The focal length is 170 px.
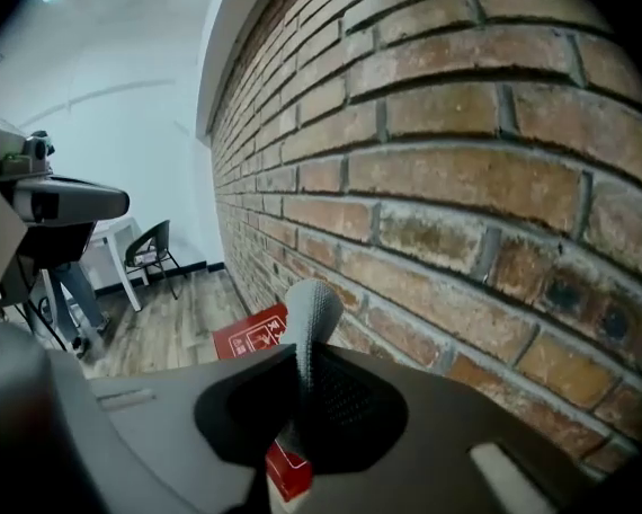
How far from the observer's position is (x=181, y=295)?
4.146ft

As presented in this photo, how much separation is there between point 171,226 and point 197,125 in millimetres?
1035

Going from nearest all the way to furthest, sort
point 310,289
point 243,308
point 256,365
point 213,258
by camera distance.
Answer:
point 256,365, point 310,289, point 243,308, point 213,258

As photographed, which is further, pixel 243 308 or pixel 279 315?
pixel 243 308

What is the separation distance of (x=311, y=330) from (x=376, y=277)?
138mm

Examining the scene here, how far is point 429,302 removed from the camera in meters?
0.162

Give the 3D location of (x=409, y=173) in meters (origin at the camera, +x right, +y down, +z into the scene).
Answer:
(0.089, -0.083, 0.152)

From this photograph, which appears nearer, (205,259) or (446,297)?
(446,297)

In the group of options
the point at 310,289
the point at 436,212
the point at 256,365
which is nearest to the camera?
the point at 256,365

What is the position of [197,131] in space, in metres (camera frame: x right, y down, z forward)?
(-1.049, -1.117, 1.076)

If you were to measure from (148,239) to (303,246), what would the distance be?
1487 mm

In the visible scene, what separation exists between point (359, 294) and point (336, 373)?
174 mm

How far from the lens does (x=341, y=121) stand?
0.640ft

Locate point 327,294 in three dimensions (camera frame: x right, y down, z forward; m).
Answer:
(0.004, 0.026, 0.114)

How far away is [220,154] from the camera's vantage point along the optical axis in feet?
3.050

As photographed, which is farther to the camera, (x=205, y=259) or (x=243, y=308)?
(x=205, y=259)

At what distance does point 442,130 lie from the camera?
11.5cm

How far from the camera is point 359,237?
8.72 inches

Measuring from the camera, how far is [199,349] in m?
0.802

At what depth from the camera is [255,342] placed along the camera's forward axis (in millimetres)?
324

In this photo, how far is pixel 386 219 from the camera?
18.5 centimetres

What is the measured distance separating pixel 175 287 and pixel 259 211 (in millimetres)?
1614

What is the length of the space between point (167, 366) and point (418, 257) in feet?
4.073
